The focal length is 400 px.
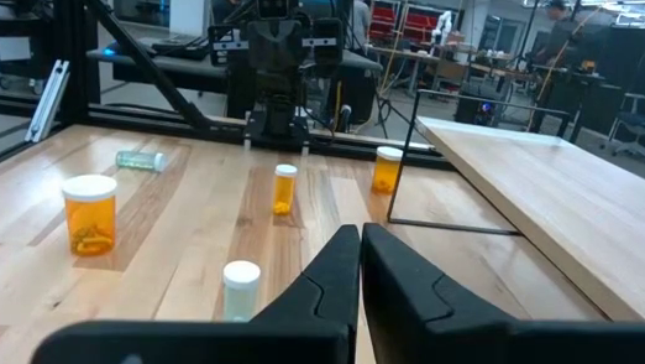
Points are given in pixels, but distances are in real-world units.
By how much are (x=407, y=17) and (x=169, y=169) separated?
4455mm

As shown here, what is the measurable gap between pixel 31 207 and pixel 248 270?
30.8cm

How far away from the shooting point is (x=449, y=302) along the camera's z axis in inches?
2.50

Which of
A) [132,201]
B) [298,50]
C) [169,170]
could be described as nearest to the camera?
[132,201]

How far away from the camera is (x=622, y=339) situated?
34 millimetres

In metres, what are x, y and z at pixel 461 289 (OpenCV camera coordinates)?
(0.024, 0.018, 0.069)

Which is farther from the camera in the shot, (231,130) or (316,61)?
(231,130)

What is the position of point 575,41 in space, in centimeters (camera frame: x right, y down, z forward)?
(272.0, -150.9, 420.3)

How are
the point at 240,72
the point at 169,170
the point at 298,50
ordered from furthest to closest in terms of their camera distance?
1. the point at 240,72
2. the point at 169,170
3. the point at 298,50

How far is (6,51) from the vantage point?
3504 mm

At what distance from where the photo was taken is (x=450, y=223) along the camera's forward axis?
1.896 ft

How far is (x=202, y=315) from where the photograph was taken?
0.33 metres

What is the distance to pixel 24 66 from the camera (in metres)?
3.51

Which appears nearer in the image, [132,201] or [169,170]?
[132,201]

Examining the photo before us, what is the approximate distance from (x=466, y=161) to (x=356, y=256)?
29.0cm

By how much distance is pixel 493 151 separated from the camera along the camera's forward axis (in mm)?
393

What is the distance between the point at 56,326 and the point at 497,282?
16.69 inches

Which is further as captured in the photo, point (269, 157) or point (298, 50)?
point (269, 157)

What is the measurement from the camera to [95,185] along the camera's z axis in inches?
14.50

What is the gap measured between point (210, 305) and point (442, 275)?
1.011 ft

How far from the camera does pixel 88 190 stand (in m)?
0.36

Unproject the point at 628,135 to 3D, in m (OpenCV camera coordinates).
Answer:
(3.557, -0.539, 4.562)

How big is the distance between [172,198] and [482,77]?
4782 millimetres
